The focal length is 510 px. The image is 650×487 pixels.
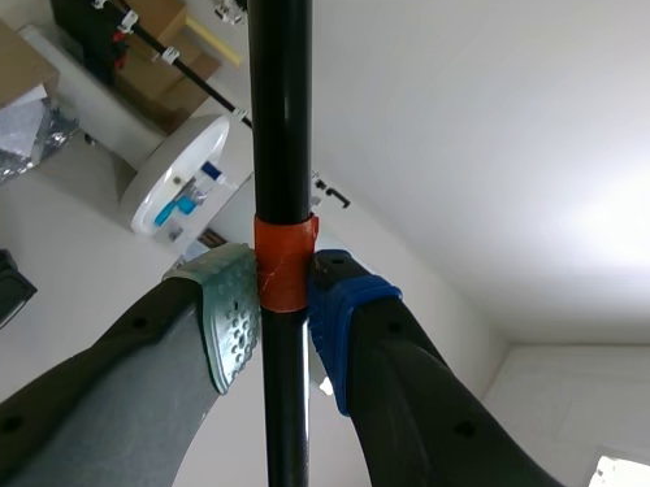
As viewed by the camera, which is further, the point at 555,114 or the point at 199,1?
the point at 199,1

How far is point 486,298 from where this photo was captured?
2461 mm

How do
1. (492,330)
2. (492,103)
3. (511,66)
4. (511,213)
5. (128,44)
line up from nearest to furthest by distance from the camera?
1. (511,66)
2. (492,103)
3. (511,213)
4. (128,44)
5. (492,330)

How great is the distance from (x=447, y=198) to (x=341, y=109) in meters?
0.54

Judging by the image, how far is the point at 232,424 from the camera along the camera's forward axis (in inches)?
84.85

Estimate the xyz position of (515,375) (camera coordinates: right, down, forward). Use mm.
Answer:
(931, 648, 2461)

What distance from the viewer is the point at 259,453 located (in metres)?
2.17

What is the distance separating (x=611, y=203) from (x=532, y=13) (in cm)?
63.5

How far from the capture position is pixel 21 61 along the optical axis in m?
1.66

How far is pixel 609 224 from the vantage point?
1566 mm

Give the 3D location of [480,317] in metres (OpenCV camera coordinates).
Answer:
(0.808, 0.385, 2.632)

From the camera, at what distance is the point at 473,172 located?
1.77m

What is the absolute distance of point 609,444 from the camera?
1.76m

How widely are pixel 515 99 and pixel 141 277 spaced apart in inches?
61.35

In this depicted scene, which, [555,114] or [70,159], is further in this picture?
[70,159]

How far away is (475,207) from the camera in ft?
6.32

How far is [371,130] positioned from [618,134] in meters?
0.89
